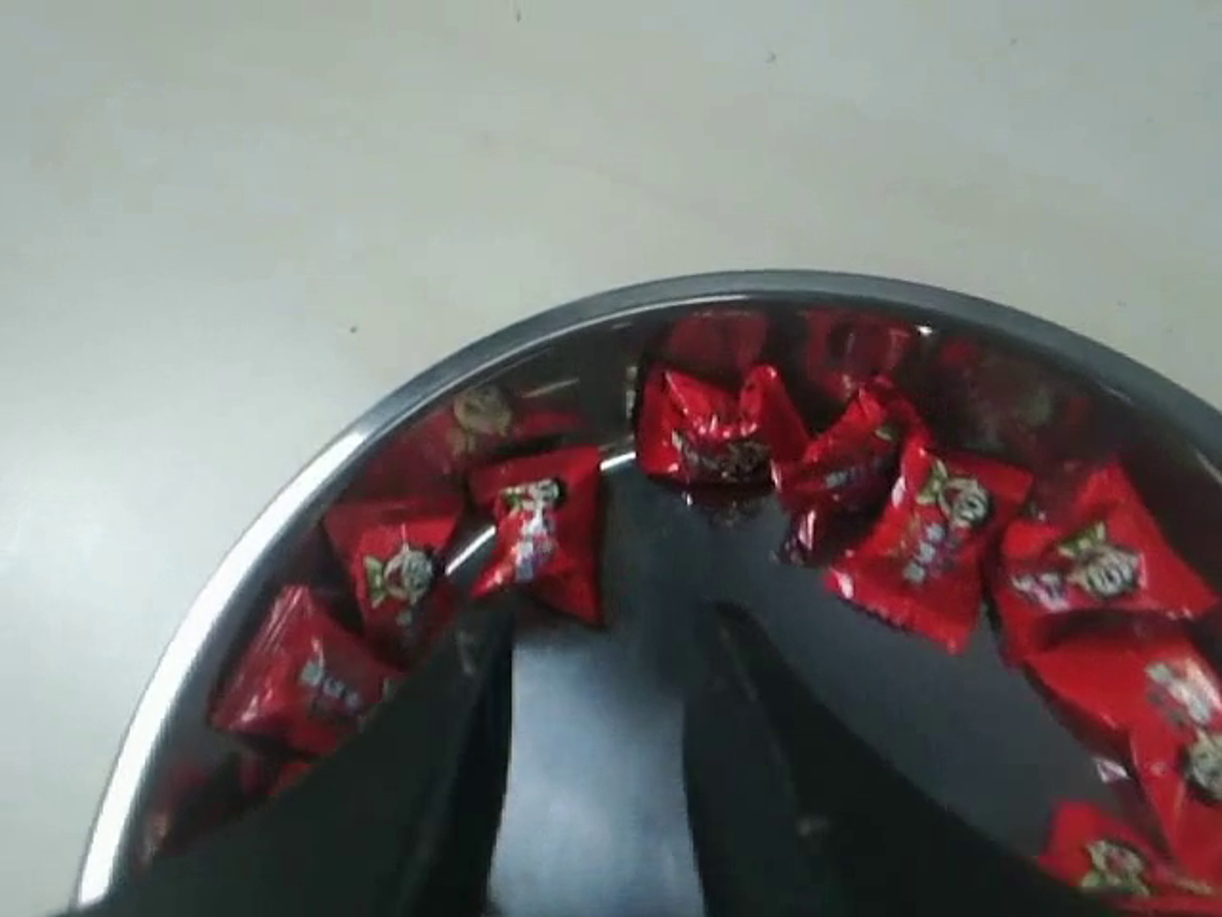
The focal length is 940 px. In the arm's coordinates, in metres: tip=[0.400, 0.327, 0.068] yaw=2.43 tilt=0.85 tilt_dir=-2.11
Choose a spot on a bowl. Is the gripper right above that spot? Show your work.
Bowl: at (1016, 390)
Where the gripper would land: (671, 756)
Offset right in the image ≈ 0.074 m
Offset up in the image ≈ 0.068 m
Image right, in the arm's axes = (cos(yaw), sin(yaw)) = (cos(2.43), sin(2.43)) = (-0.757, 0.653)
Image up, in the arm's axes = (-sin(yaw), cos(yaw)) = (-0.653, -0.757)
Move = offset right · image right + offset up · image up = 0.074 · (-0.757, 0.653) + 0.068 · (-0.653, -0.757) = (-0.100, -0.003) m
Target = tip + move = (0.400, 0.327) + (-0.100, -0.003) = (0.300, 0.324) m
Distance to move = √((-0.100)² + (-0.003)²) = 0.100 m
Lined up (within 0.02 m)? 0.100 ≥ 0.02, so no
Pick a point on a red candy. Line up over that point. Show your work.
Red candy: at (913, 574)
Where the gripper would land: (671, 756)
Offset right in the image ≈ 0.051 m
Offset up in the image ≈ 0.034 m
Image right, in the arm's axes = (cos(yaw), sin(yaw)) = (cos(2.43), sin(2.43)) = (-0.757, 0.653)
Image up, in the arm's axes = (-sin(yaw), cos(yaw)) = (-0.653, -0.757)
Move = offset right · image right + offset up · image up = 0.051 · (-0.757, 0.653) + 0.034 · (-0.653, -0.757) = (-0.061, 0.008) m
Target = tip + move = (0.400, 0.327) + (-0.061, 0.008) = (0.339, 0.335) m
Distance to move = √((-0.061)² + 0.008²) = 0.062 m
Already lined up (within 0.02 m)? 0.062 ≥ 0.02, so no
